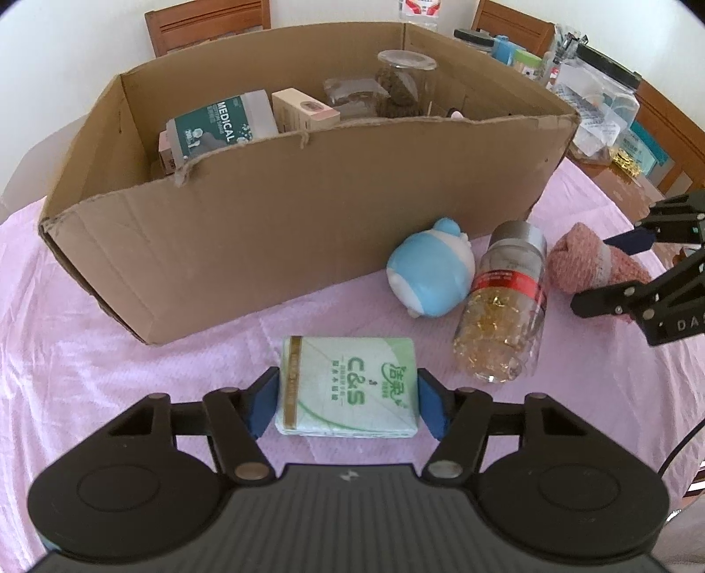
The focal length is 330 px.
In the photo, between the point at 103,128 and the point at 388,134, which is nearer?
the point at 388,134

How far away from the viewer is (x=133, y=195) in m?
0.09

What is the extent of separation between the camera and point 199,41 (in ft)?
2.23

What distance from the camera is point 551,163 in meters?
0.17

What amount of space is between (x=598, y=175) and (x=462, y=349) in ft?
1.12

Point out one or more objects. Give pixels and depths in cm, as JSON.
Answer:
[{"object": "pink cloth", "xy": [132, 353], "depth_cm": 16.0}, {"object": "open cardboard box", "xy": [287, 212], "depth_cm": 12.4}, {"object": "white-and-green medical pack", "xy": [220, 126], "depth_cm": 20.4}, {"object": "green-and-white tissue pack", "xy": [348, 388], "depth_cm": 13.4}, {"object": "small pink carton", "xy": [304, 110], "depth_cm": 23.5}]

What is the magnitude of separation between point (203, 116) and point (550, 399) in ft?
0.86

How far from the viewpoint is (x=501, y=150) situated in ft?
0.46

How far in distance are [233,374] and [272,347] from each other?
0.03m

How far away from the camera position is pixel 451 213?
0.559 feet

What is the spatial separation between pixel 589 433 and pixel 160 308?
17.3 centimetres

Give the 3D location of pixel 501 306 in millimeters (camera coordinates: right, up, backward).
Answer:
(71, -5, -141)

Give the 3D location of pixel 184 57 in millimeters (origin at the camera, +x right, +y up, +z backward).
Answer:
(-138, 201, -195)

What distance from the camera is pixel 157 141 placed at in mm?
246

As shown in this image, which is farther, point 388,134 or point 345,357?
point 345,357

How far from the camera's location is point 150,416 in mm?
80

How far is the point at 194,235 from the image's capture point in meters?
0.11

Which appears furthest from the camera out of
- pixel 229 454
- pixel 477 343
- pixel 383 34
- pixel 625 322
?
pixel 383 34
